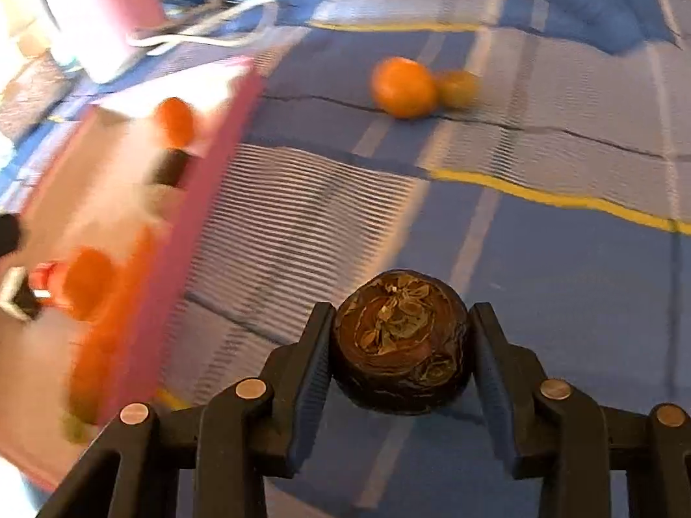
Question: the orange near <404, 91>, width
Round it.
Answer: roughly 0.04 m

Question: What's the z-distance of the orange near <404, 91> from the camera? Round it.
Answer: roughly 0.22 m

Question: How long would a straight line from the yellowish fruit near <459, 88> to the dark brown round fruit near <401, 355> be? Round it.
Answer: roughly 0.17 m

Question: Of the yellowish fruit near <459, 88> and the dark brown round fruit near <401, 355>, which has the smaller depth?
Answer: the dark brown round fruit

